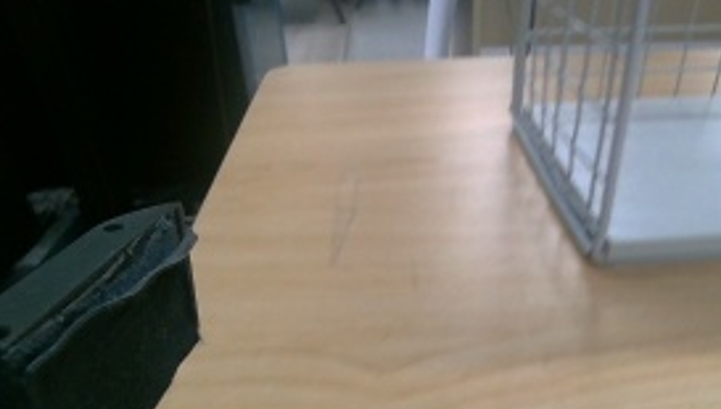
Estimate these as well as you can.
Query: The spot at pixel [690, 394] vs the spot at pixel [500, 186]: is the first one farther from the camera? Answer in JSON.
Result: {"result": false}
Query: The spot at pixel [360, 204] vs the spot at pixel [386, 312]: is the first one farther from the camera? Answer in JSON.
Result: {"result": true}
Query: The spot at pixel [394, 230] vs the spot at pixel [236, 183]: is the first one farther from the camera? Answer in JSON.
Result: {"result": false}
Query: Find the depth of the spot at pixel [365, 383]. Answer in cm. Answer in JSON.
Result: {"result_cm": 20.7}
